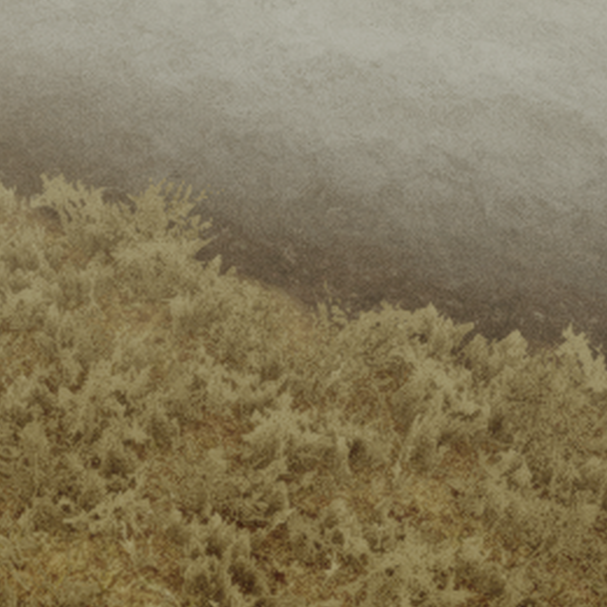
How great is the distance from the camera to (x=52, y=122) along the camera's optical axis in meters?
6.73

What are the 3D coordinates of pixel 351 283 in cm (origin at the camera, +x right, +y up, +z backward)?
(32, 15, -597)

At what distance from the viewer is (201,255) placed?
5.85 metres

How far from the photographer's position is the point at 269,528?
414 centimetres

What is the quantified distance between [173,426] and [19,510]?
102 centimetres

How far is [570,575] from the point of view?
4.62 meters

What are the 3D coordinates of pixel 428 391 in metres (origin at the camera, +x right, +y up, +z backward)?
(0.72, -0.54, -4.88)

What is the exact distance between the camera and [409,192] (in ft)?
23.0

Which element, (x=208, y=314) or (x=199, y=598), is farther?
(x=208, y=314)

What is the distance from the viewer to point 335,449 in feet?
15.0

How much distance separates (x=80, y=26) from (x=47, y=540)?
6.25m

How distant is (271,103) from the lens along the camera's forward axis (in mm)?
7707

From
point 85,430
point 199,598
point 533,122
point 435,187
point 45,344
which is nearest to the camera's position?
point 199,598

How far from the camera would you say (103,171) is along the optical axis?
6358mm

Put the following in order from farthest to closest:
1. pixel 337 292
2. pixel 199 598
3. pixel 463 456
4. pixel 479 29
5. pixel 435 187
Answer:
pixel 479 29 > pixel 435 187 > pixel 337 292 > pixel 463 456 > pixel 199 598

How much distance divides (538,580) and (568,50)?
712cm

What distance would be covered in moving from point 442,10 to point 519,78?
1703 millimetres

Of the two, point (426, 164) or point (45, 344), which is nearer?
point (45, 344)

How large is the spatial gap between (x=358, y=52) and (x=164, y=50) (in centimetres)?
223

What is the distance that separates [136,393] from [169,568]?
1.05 m

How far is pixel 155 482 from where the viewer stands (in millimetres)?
3987

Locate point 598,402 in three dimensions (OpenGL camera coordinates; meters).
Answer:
(1.83, -0.64, -5.36)

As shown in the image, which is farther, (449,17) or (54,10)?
(449,17)
